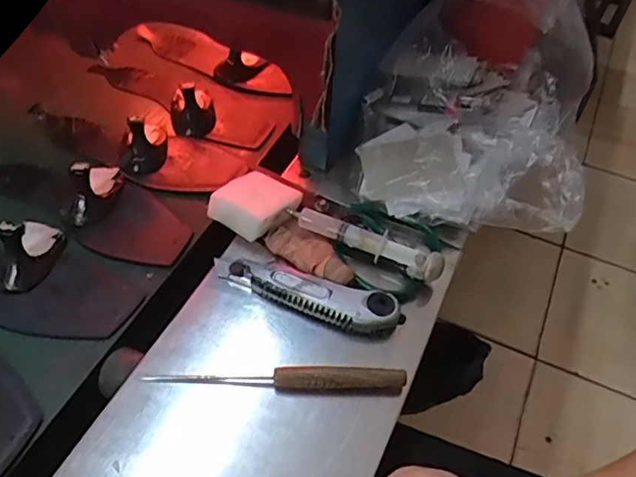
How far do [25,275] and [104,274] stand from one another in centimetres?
6.6

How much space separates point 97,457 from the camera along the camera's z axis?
15.55 inches

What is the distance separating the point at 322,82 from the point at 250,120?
0.611 ft

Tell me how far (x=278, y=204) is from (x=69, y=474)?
26.5 cm

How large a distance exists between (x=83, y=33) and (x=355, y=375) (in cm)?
46.4

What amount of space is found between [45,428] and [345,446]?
8.79 inches

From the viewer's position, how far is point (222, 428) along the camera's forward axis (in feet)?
1.342

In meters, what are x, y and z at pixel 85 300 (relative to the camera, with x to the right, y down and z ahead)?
(-0.205, 0.055, 0.502)

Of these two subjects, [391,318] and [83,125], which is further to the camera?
[83,125]

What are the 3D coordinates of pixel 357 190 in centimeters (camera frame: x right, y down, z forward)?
(4.0, -4.8, 56.8)

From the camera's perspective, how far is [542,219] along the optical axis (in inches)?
21.53

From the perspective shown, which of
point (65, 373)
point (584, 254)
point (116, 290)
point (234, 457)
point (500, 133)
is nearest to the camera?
point (234, 457)

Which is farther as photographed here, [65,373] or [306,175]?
[306,175]

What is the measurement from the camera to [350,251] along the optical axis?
20.50 inches

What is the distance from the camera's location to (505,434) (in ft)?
4.541

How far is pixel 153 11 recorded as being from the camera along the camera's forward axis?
557mm

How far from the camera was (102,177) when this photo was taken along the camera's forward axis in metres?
0.594

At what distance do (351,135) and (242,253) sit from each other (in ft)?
0.605

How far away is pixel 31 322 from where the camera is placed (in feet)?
1.597

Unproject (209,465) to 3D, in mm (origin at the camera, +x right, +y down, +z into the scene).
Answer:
(-75, 156, 391)

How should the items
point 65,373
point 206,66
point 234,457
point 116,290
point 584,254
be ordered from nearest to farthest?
point 234,457 → point 65,373 → point 116,290 → point 206,66 → point 584,254

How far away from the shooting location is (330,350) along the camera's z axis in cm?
46.6

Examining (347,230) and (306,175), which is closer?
(347,230)
